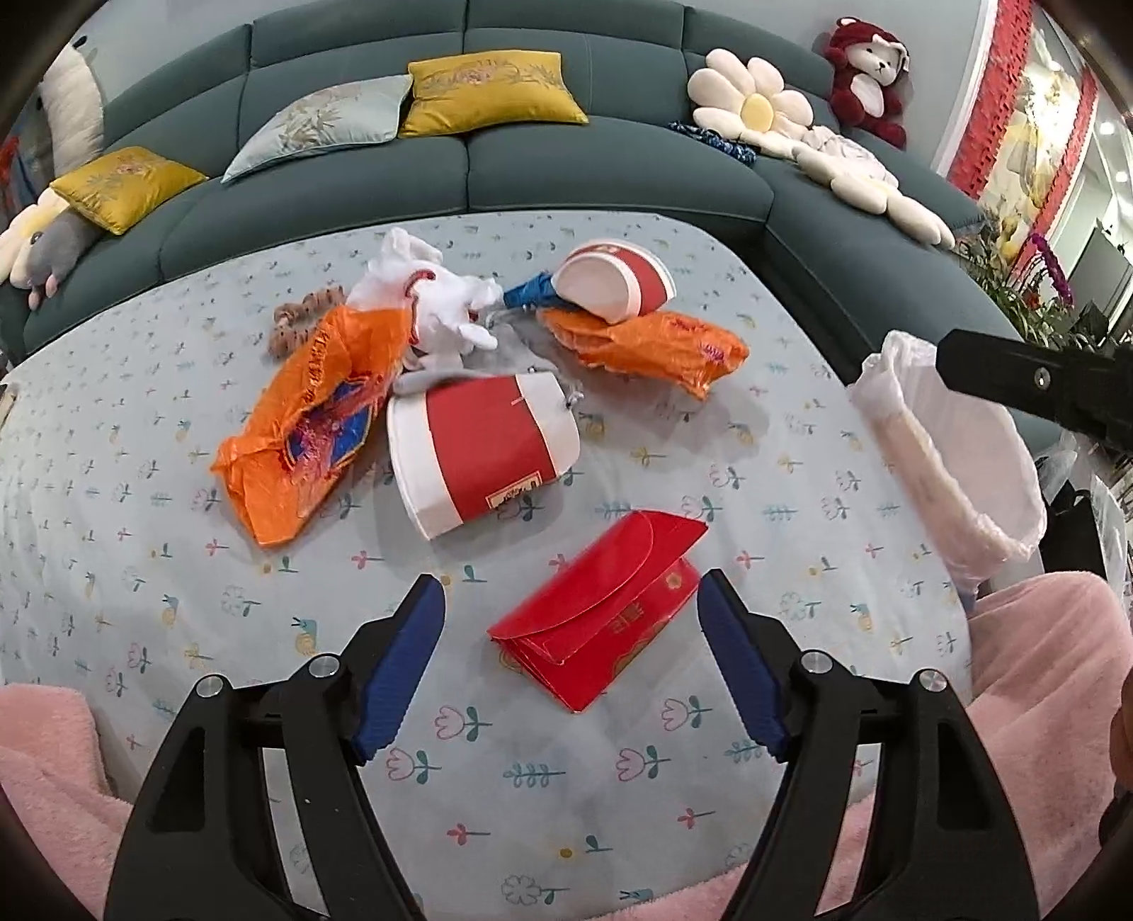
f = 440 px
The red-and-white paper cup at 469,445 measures 8.6 centimeters across.
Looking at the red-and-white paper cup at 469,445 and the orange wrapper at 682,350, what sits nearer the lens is the red-and-white paper cup.
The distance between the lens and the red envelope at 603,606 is 16.4 centimeters.
